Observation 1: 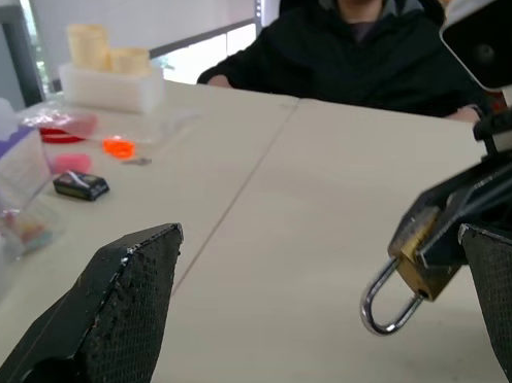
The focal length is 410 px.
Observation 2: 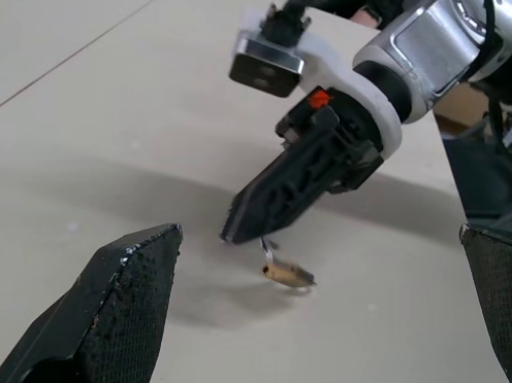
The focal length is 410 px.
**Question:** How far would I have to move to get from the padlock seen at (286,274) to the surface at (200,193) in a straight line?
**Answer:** Somewhere around 8.6 centimetres.

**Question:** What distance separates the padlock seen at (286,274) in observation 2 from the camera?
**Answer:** About 22.7 centimetres.

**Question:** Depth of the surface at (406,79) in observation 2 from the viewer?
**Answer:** The surface at (406,79) in observation 2 sits about 22.4 centimetres away.

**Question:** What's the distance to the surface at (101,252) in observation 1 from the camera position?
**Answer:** Maybe 7.8 centimetres.

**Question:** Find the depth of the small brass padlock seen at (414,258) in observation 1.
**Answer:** It's 11.7 centimetres away.

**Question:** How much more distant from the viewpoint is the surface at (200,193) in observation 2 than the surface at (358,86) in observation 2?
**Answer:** The surface at (200,193) in observation 2 is 6.7 centimetres farther back.

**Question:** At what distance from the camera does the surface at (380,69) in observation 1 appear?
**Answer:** That's 92.2 centimetres.

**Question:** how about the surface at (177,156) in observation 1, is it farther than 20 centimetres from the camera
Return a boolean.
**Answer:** true

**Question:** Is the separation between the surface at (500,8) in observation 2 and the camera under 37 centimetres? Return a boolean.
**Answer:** true

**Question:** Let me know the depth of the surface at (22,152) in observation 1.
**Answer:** Around 38.4 centimetres.

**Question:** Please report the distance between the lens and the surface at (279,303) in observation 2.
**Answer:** It's 22.7 centimetres away.

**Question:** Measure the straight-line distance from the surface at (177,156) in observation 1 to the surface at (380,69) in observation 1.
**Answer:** roughly 62.0 centimetres

